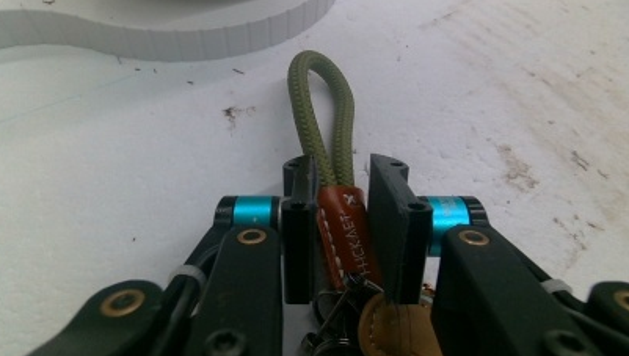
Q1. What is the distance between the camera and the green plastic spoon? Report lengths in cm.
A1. no green plastic spoon visible

Q2. I'd like the distance from the camera to the surface at (242, 94). Report lengths in cm.
A2. roughly 14.6 cm

Q3. Looking at this photo, would you say the surface at (292, 251) is nearer to the camera than the surface at (606, 182)?
A3. yes

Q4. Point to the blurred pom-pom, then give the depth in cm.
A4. blurred pom-pom not found

